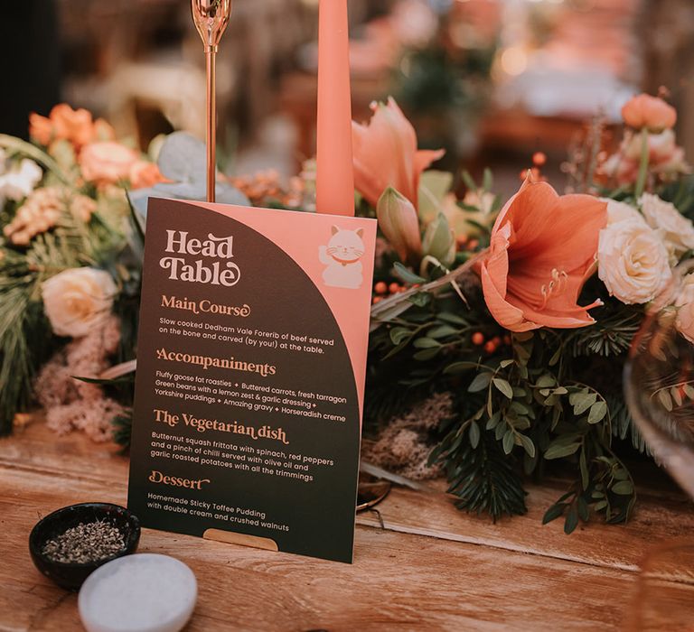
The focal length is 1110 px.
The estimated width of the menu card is 162 mm.
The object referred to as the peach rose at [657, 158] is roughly 76 mm long.
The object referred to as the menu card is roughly 237 mm long.
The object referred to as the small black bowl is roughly 77 mm long.
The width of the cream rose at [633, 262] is 62 mm.
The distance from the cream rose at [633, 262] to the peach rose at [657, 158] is 243 mm.
